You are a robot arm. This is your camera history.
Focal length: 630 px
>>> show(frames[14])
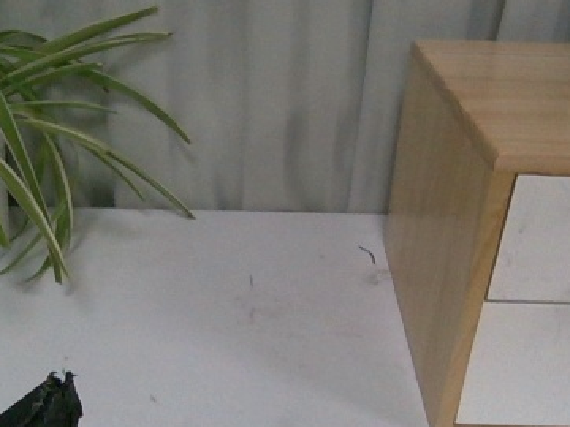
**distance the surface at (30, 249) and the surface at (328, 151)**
around 318 mm

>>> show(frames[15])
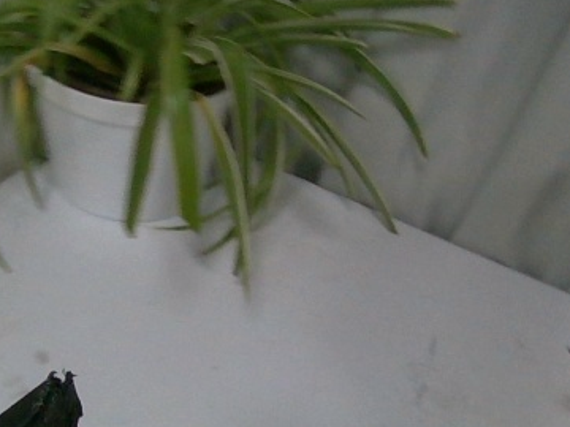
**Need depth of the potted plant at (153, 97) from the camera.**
around 409 mm

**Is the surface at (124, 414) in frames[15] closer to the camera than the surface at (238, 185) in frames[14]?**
yes

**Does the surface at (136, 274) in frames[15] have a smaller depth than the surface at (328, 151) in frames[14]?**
yes

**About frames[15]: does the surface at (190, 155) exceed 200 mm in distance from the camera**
yes

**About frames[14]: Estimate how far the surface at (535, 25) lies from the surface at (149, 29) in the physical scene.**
around 361 mm

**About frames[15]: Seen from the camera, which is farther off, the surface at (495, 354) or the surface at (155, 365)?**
the surface at (495, 354)

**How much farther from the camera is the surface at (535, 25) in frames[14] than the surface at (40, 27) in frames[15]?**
150 mm

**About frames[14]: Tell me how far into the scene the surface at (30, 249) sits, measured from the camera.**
around 616 mm

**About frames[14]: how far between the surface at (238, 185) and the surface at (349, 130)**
around 136 mm

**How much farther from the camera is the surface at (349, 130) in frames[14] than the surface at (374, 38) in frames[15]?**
123 mm

